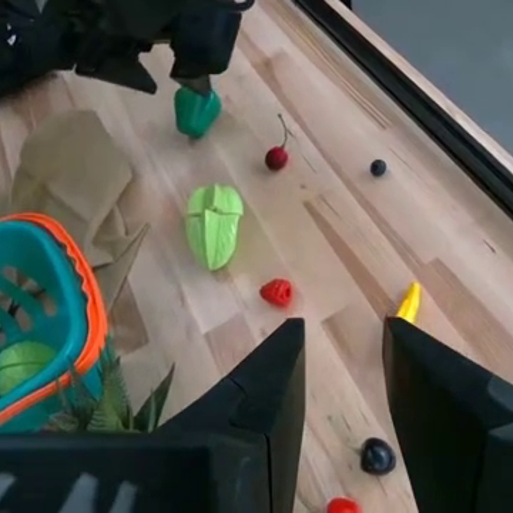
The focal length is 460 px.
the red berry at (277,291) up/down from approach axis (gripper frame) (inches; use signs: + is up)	-4
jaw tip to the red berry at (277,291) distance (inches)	11
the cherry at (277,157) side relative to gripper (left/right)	left
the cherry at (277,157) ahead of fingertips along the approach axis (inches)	14
